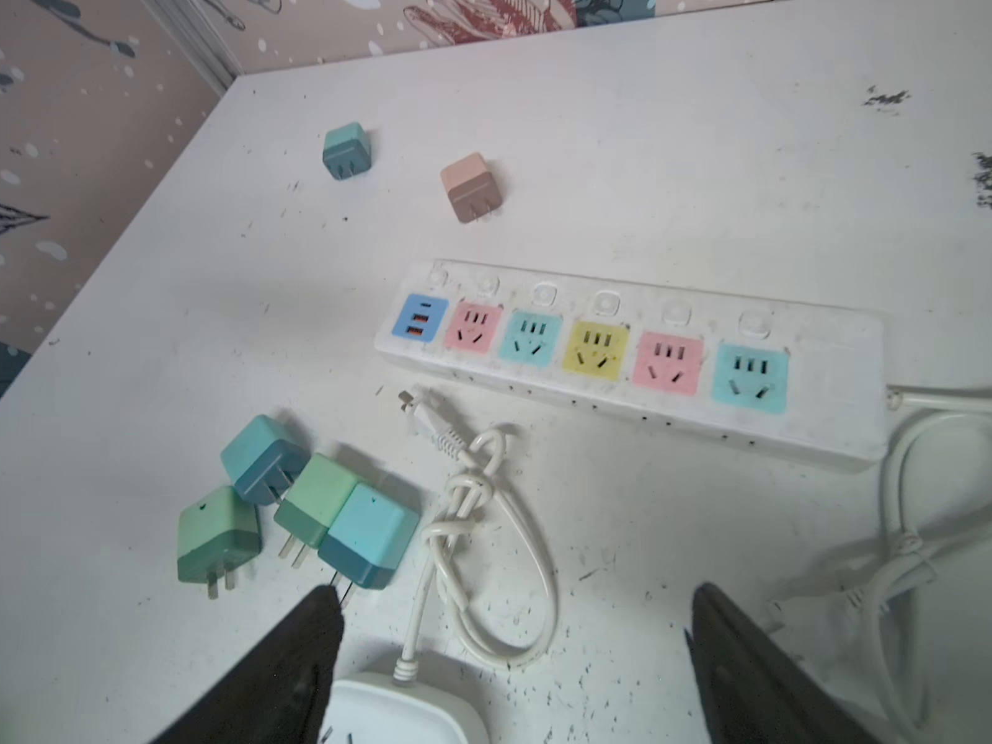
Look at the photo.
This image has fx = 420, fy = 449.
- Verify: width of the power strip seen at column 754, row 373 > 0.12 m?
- no
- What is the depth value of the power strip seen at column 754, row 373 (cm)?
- approximately 22.4 cm
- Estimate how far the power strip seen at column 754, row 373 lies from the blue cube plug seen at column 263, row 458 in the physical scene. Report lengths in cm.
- approximately 30.8 cm
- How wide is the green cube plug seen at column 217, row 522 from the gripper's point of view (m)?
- approximately 0.054 m
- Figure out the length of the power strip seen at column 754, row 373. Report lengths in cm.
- approximately 29.5 cm
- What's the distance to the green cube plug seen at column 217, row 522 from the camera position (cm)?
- approximately 26.8 cm
